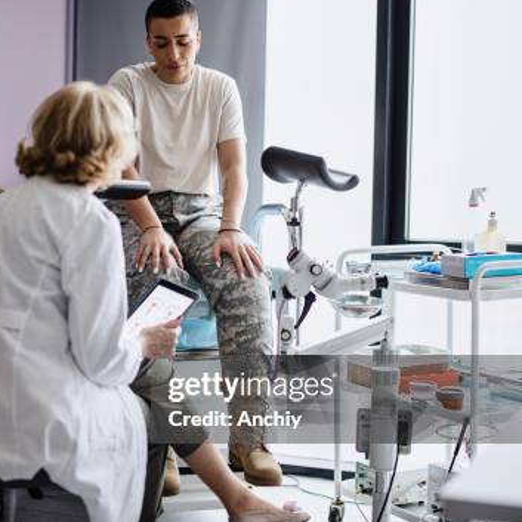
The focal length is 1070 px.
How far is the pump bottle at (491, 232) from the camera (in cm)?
312.7
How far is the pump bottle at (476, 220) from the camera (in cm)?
324.7
